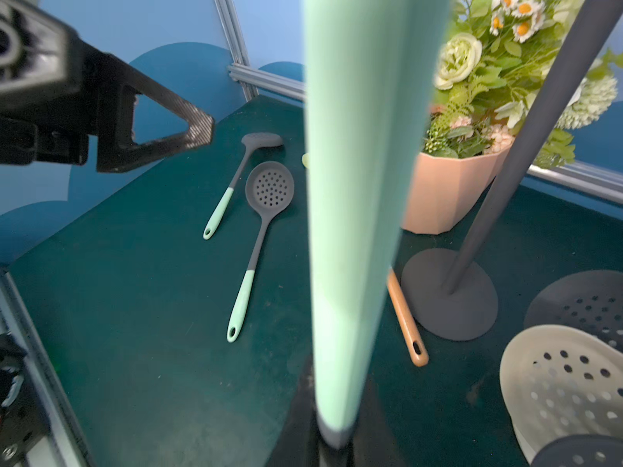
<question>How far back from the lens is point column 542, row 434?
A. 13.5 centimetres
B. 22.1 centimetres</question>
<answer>B. 22.1 centimetres</answer>
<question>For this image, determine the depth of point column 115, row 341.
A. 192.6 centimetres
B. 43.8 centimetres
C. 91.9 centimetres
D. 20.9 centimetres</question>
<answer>B. 43.8 centimetres</answer>
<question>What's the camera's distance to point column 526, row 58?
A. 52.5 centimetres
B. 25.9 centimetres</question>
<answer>B. 25.9 centimetres</answer>
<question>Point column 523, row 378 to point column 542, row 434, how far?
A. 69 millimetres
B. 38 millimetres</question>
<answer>B. 38 millimetres</answer>
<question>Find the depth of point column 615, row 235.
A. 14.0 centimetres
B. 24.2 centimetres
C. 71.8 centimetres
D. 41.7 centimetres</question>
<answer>D. 41.7 centimetres</answer>
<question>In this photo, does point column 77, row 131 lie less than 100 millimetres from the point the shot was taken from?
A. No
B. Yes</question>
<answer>A. No</answer>
